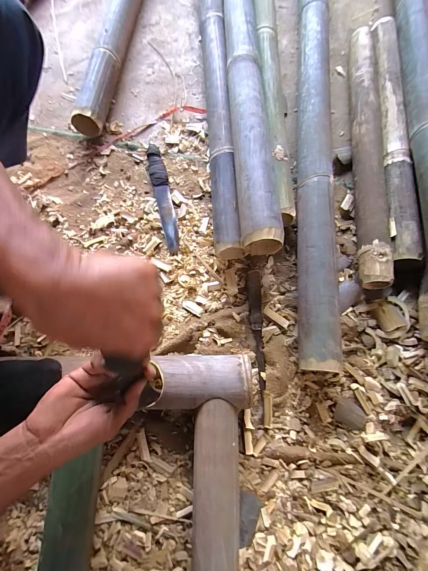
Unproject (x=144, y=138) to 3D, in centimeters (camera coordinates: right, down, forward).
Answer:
(-16.0, -33.8, 62.3)

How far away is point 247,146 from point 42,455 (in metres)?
0.514

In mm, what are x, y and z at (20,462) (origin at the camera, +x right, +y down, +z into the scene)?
(-198, 181, 277)

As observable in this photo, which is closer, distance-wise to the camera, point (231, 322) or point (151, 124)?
point (231, 322)

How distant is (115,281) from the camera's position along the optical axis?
214mm

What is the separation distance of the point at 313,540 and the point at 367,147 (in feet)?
2.253

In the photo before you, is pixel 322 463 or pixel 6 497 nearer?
pixel 6 497

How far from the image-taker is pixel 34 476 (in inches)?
11.00

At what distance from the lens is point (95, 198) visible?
0.586m

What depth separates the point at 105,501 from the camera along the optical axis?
1.414 feet

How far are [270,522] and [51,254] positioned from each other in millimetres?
483

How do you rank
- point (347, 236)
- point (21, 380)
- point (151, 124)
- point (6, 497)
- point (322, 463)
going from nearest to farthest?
point (6, 497), point (21, 380), point (322, 463), point (347, 236), point (151, 124)

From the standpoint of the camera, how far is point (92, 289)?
0.676 feet

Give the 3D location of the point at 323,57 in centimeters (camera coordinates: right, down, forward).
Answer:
(24.0, -49.7, 59.1)

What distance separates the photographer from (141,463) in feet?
1.451

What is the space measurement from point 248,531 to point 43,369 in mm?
389

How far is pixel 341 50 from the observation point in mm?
697

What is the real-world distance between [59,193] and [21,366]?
1.245ft

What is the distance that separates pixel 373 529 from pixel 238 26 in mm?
948

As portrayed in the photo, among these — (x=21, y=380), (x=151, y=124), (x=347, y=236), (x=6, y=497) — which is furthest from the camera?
(x=151, y=124)

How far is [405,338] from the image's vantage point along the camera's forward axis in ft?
1.581

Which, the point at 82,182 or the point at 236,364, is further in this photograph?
the point at 82,182

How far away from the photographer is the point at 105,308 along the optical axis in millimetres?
211
